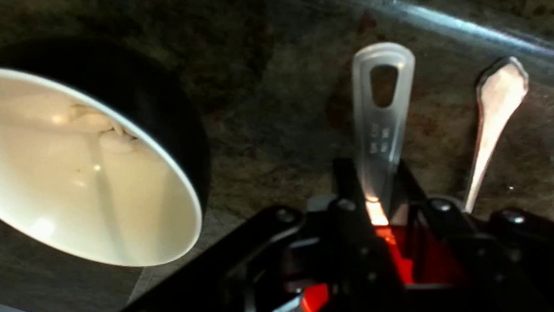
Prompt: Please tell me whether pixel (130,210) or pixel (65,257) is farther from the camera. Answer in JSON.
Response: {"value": "pixel (65,257)"}

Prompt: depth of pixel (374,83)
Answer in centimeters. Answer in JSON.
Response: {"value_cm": 15.5}

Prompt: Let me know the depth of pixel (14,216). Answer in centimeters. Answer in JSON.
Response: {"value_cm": 20.6}

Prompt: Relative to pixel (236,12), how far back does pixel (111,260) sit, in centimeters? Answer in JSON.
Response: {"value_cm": 3.4}

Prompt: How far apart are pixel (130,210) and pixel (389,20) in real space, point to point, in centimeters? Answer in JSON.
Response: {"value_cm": 15.4}

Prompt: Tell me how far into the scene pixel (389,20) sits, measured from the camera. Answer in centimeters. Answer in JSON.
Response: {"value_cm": 17.0}

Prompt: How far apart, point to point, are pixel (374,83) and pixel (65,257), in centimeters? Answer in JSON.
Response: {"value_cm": 33.6}

